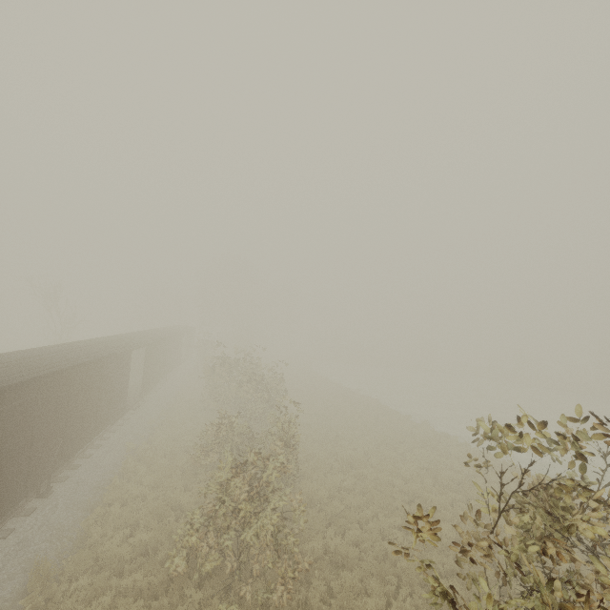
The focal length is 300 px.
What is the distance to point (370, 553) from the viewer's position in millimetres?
10164

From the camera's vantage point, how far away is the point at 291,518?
12039 millimetres

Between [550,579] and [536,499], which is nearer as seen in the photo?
[550,579]

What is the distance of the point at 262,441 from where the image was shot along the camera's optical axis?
13.5 metres

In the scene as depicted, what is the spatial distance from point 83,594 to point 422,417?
26247mm

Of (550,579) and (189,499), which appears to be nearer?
(550,579)

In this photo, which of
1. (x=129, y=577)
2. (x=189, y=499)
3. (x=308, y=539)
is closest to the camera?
(x=129, y=577)

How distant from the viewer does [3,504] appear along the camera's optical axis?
8250mm

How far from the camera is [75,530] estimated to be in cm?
991

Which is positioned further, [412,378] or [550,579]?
[412,378]

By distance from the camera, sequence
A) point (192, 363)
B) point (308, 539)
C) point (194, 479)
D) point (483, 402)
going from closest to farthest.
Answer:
point (308, 539), point (194, 479), point (483, 402), point (192, 363)

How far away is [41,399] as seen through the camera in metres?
9.51

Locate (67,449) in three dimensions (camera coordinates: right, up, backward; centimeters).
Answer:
(-884, -537, -1134)

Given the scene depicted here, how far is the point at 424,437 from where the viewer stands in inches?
822

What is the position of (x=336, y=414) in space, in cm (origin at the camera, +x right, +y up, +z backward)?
(271, -926, -2589)

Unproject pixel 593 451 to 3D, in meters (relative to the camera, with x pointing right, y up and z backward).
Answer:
(22.19, -11.26, -23.47)

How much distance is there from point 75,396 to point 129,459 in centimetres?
461
